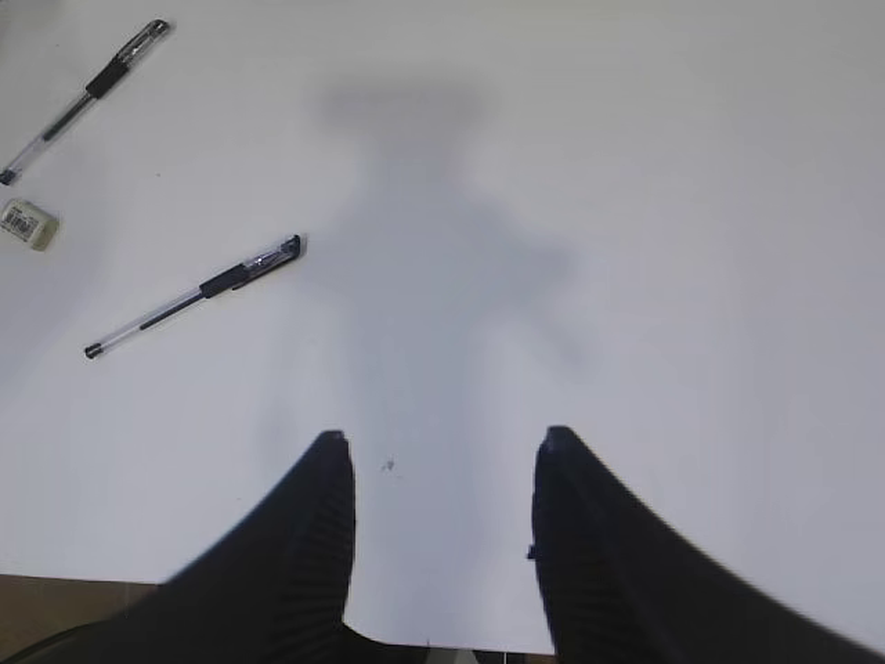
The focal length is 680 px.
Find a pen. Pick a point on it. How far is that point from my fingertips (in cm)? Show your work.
Where the fingertips would meet: pixel (438, 448), depth: about 12.1 cm
Pen: pixel (253, 269), depth: about 41.9 cm
Ahead = object depth - fingertip depth = 41.9 - 12.1 = 29.8 cm
Right of the fingertips: about -11.7 cm
Down from the fingertips: about -4.8 cm
Distance = sqrt(ahead^2 + right^2 + down^2) = sqrt(29.8^2 + (-11.7)^2 + (-4.8)^2) = 32.4 cm
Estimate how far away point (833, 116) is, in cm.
39.1
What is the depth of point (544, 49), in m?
0.42
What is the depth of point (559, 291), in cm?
39.9
